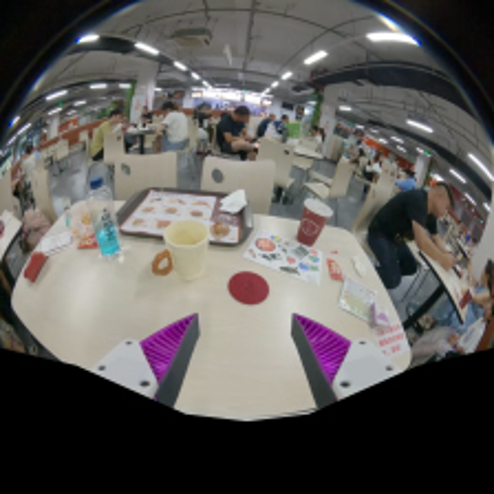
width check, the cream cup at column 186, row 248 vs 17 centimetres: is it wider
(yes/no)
no
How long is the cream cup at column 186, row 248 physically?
about 12.0 centimetres
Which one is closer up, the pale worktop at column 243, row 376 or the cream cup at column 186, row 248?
the pale worktop
